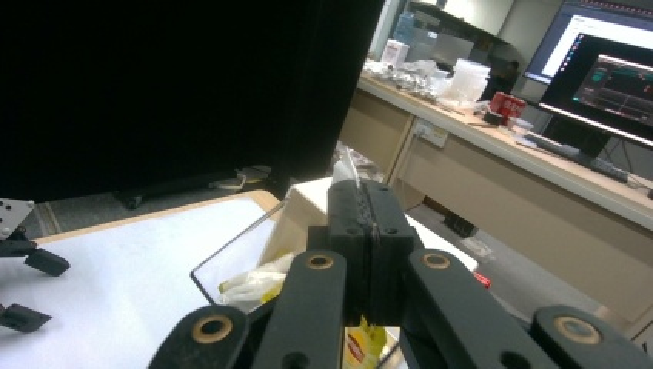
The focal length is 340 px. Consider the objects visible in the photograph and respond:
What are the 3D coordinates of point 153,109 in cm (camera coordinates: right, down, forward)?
(-59.0, -25.5, 113.9)

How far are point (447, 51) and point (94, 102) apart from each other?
405.4 centimetres

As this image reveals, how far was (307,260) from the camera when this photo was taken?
0.231ft

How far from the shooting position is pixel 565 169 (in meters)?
1.26

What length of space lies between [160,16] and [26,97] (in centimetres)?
42.9

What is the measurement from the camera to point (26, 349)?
1.111 ft

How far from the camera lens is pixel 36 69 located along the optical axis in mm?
886

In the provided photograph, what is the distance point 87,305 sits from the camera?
39.5cm

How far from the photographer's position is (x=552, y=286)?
186.9cm

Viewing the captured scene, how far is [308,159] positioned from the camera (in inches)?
59.46

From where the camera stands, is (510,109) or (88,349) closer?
(88,349)

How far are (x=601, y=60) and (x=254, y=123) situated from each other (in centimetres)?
149.9

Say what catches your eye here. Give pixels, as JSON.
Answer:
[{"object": "thin clear-white sachet", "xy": [348, 174]}]

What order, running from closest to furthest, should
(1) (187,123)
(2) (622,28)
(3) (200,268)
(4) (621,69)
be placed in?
(3) (200,268) < (1) (187,123) < (4) (621,69) < (2) (622,28)

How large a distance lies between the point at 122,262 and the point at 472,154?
141.1 cm

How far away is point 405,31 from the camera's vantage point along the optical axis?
413.4 cm

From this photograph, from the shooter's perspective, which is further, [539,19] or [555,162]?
[539,19]

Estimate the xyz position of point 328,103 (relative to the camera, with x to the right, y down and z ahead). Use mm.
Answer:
(12, -330, 1370)
